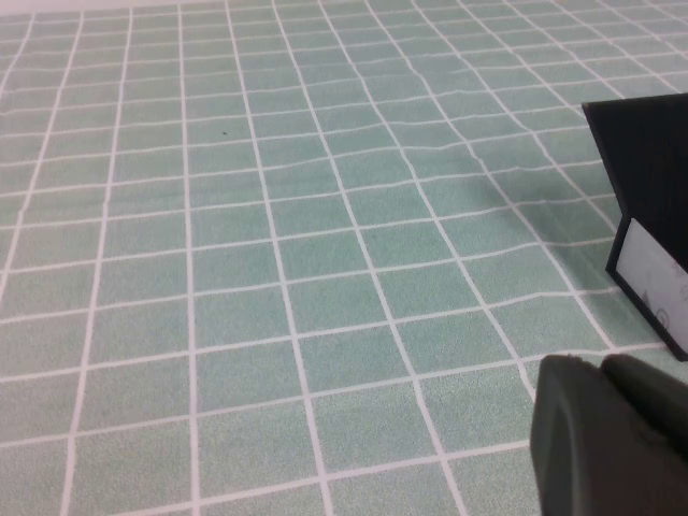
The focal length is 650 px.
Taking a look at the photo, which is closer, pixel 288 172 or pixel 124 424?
pixel 124 424

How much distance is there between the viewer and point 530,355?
0.306 m

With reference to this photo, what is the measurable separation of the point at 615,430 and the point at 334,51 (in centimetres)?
56.2

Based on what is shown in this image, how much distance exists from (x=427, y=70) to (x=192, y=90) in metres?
0.198

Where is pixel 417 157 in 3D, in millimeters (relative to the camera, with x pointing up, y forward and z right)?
(76, 448, 53)

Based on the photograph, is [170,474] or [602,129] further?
[602,129]

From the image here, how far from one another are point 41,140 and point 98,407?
0.907 ft

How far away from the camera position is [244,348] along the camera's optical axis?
31.8 centimetres

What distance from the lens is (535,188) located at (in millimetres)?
411

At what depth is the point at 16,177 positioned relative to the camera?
0.450 meters

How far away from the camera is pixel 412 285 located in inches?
13.70

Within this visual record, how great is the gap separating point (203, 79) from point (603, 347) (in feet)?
1.326

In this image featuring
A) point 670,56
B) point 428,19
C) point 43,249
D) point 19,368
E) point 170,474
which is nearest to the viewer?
point 170,474

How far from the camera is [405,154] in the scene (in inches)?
17.78

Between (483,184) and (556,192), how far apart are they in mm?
45

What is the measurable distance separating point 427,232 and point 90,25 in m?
0.482

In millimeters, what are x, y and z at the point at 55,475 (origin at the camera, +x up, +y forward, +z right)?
(-85, 268, -116)

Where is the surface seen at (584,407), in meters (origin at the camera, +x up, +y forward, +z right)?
(-0.019, 0.089, 0.033)

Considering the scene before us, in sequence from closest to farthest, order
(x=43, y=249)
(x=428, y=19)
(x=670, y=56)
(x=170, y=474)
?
(x=170, y=474) → (x=43, y=249) → (x=670, y=56) → (x=428, y=19)

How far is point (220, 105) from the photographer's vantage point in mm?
521

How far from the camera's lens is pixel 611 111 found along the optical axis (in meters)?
0.343

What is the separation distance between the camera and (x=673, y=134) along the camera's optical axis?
0.335 meters

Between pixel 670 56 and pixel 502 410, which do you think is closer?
pixel 502 410
